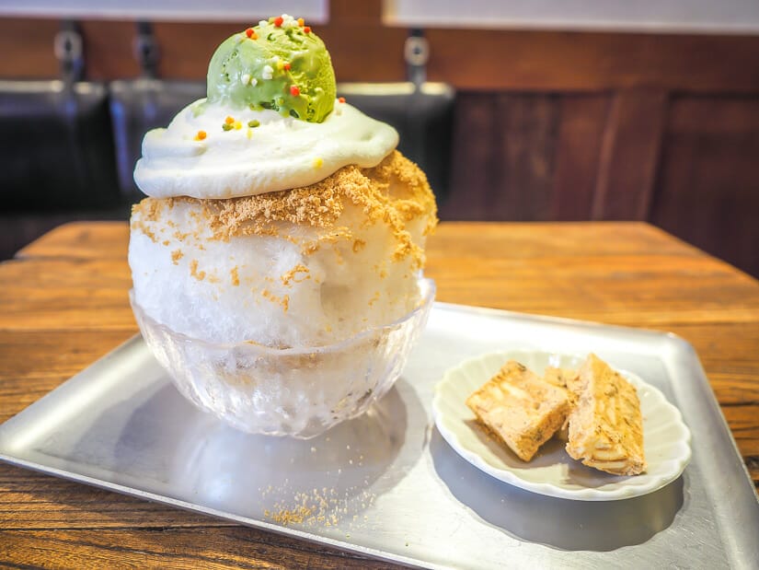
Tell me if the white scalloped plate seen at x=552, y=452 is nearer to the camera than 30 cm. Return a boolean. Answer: false
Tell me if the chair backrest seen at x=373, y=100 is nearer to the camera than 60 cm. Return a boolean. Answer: false
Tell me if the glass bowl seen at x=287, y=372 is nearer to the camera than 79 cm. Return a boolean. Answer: true
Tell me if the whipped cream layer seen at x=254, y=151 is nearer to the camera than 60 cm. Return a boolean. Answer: true
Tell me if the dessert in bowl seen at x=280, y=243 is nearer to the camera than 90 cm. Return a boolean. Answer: true
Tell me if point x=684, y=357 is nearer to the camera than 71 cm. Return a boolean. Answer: true
